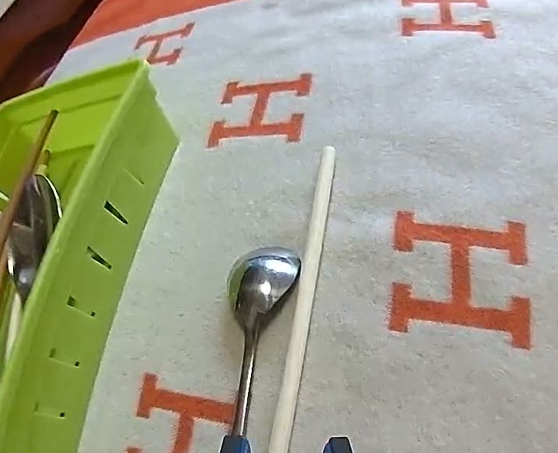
farther target (the surface at [235, 57], the surface at [229, 346]): the surface at [235, 57]
distance camera to the surface at [418, 313]: 14.4 centimetres
estimated depth of the surface at [411, 197]: 16.7 centimetres
the surface at [510, 260] distance from lens: 14.3 centimetres
nearer to lens (the surface at [54, 208] / the surface at [377, 323]): the surface at [377, 323]
